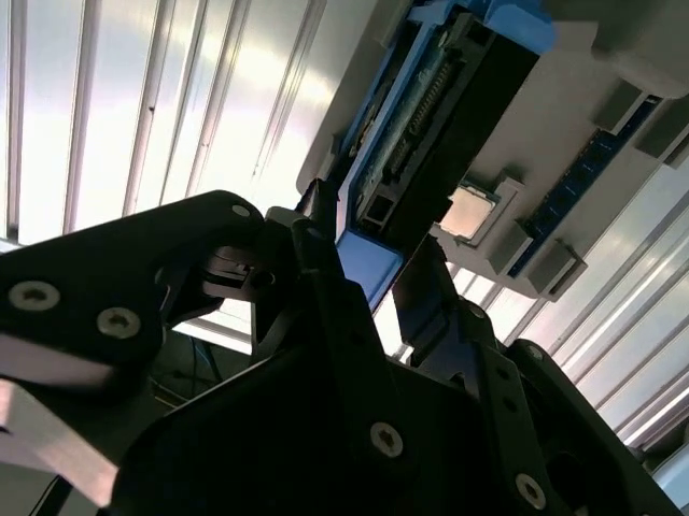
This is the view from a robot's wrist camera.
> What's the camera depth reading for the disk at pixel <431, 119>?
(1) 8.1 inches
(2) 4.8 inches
2
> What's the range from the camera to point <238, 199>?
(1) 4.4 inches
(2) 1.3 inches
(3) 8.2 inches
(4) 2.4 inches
1
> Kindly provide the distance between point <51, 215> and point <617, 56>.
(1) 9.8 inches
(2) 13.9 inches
2
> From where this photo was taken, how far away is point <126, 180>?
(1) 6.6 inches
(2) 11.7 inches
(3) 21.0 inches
2
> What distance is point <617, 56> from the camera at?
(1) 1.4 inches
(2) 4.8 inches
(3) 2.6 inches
2
